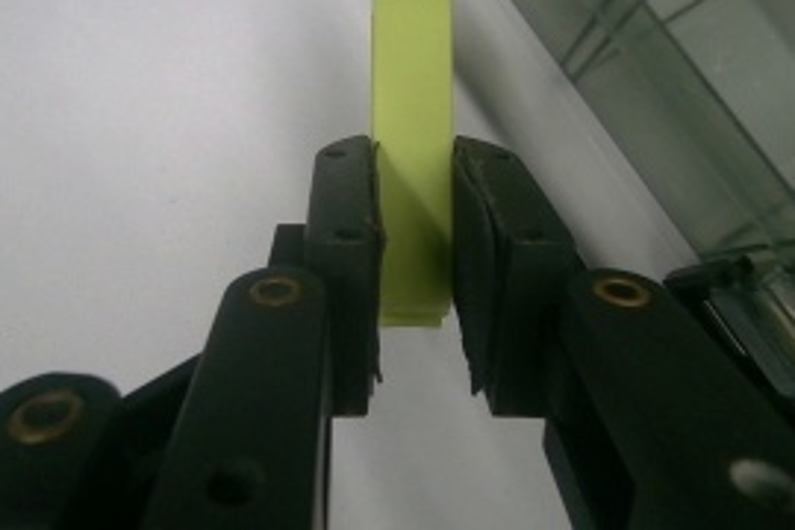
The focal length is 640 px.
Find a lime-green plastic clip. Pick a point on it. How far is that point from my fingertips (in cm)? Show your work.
Where the fingertips would meet: at (411, 213), depth ≈ 11.2 cm
Lime-green plastic clip: at (410, 25), depth ≈ 10.8 cm
Forward = object depth - fingertip depth = 10.8 - 11.2 = -0.4 cm
Right of the fingertips ≈ 0.0 cm
Down from the fingertips ≈ -3.2 cm
Distance = √(forward² + right² + down²) = √((-0.4)² + 0.0² + (-3.2)²) = 3.2 cm
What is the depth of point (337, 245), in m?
0.07
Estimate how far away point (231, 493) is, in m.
0.05
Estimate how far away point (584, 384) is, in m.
0.06
